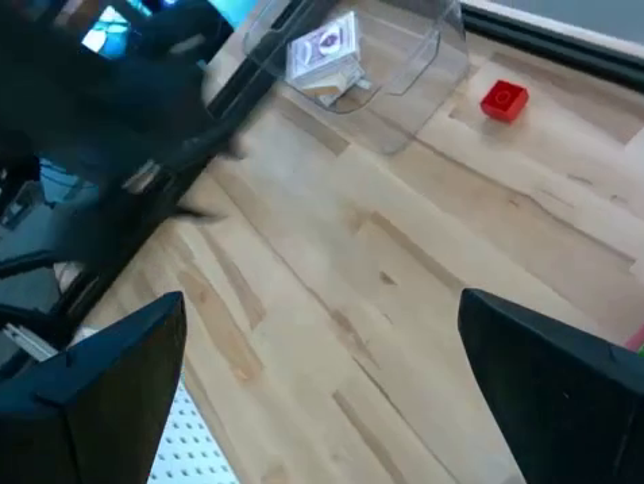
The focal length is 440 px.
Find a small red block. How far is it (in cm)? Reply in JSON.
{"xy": [504, 100], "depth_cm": 44.1}
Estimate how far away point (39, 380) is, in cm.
6.4
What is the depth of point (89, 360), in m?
0.070
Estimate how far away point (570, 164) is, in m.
0.400
